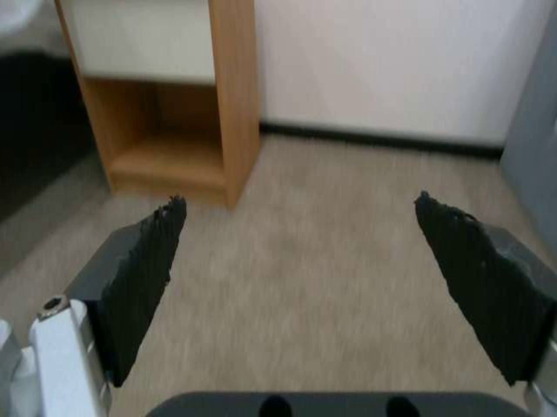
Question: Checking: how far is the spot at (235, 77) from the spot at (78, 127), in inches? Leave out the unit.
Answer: 23.0

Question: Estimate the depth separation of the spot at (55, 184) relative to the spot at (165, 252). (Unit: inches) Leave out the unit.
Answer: 30.9

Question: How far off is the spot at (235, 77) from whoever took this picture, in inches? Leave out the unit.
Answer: 29.1

